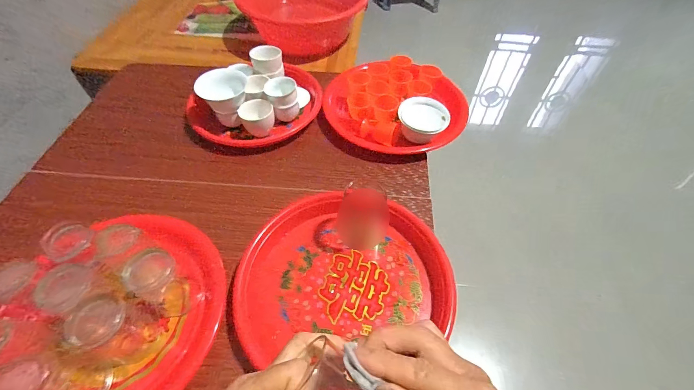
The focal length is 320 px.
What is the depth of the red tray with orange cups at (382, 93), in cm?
56.9
